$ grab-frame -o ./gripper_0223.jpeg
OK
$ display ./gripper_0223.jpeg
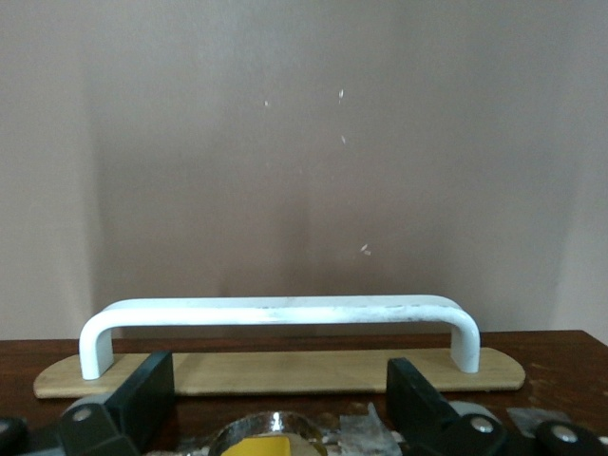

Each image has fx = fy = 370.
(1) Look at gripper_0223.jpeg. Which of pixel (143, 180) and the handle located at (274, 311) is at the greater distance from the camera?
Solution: Pixel (143, 180).
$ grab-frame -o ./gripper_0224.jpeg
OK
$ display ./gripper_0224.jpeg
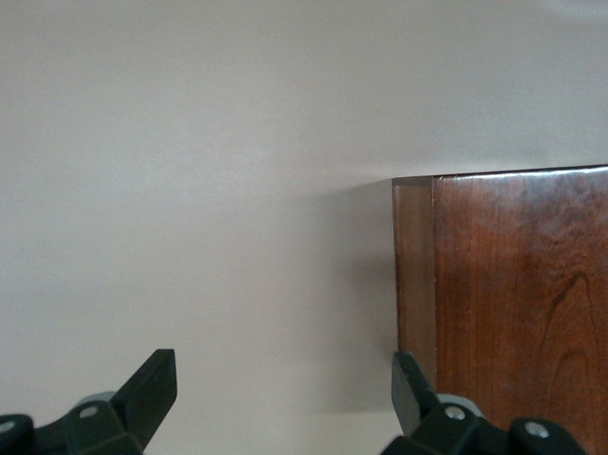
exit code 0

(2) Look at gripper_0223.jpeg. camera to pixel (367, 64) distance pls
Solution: 26.8 centimetres.
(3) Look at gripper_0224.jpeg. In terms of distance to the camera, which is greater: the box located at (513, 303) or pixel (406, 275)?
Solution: Pixel (406, 275).
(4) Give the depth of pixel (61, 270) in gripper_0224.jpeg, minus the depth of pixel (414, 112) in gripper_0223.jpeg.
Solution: 36.6 centimetres.
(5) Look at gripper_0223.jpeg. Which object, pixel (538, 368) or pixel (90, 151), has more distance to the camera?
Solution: Pixel (90, 151).
